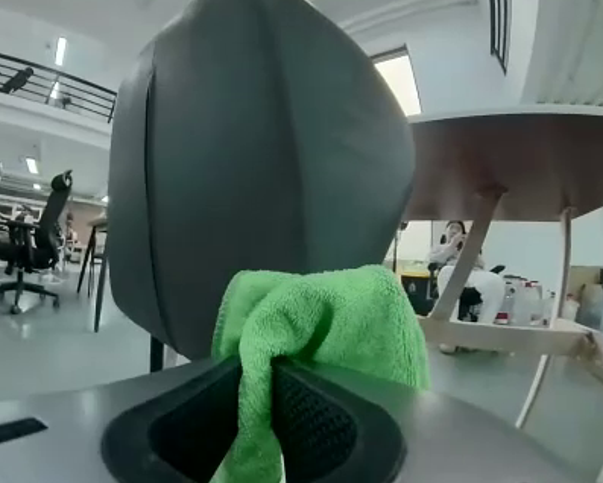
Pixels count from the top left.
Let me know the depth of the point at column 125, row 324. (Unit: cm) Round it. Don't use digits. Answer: one hundred twenty-four centimetres
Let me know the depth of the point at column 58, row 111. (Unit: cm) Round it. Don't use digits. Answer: two hundred twenty centimetres
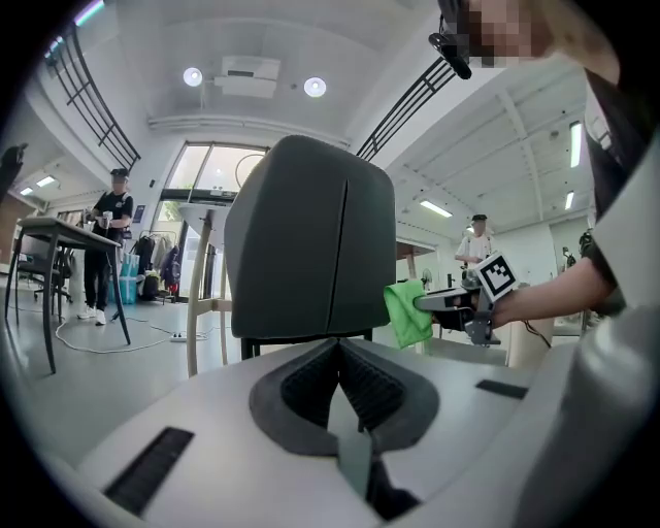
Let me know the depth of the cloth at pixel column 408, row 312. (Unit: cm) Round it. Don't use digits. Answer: twenty-eight centimetres
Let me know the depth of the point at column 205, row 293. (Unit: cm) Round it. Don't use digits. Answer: two hundred eighty-six centimetres
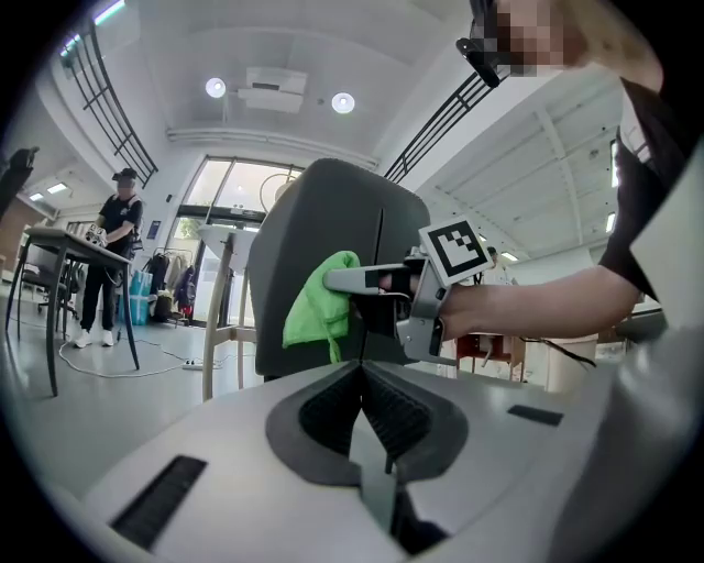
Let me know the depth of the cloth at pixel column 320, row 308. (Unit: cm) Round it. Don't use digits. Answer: twenty centimetres
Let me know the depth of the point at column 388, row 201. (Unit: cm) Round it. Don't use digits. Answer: thirty-two centimetres
